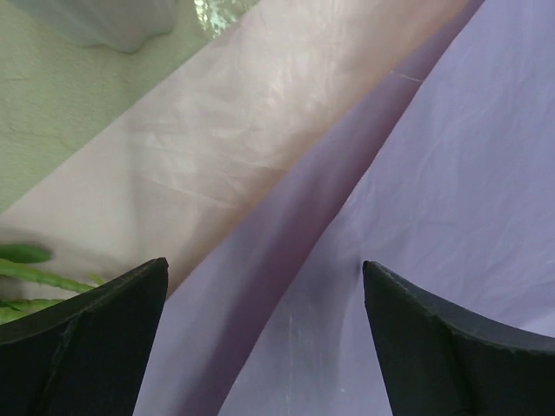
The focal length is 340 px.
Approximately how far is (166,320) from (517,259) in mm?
199

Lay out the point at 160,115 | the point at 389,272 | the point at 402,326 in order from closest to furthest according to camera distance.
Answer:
the point at 402,326 < the point at 389,272 < the point at 160,115

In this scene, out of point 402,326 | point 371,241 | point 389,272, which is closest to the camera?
point 402,326

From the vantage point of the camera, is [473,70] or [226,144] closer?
[473,70]

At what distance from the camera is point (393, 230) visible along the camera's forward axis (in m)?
0.158

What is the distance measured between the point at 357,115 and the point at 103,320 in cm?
13.4

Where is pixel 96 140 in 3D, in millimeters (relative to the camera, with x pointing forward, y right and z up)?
(188, -100, 37)

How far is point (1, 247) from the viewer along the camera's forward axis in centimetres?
18.7

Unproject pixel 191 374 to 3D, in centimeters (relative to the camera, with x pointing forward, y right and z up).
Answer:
(17.2, -4.4, -8.5)

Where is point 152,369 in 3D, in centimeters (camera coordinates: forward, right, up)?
(17.3, -6.4, -8.3)

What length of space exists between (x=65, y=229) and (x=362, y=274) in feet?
0.544

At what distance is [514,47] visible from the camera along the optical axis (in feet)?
0.456

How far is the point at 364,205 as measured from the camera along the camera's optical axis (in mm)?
147

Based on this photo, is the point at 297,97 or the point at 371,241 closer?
the point at 371,241

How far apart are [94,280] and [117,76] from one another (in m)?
0.117

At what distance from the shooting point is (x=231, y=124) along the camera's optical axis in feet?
0.646

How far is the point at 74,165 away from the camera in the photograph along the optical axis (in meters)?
0.189

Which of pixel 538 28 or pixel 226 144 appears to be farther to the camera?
pixel 226 144

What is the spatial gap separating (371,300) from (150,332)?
0.283 feet

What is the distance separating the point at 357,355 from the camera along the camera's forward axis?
17.0 cm

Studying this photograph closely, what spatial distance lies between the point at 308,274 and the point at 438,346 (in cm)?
7.4

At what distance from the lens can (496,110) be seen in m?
0.150

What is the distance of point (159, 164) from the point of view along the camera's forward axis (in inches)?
7.68
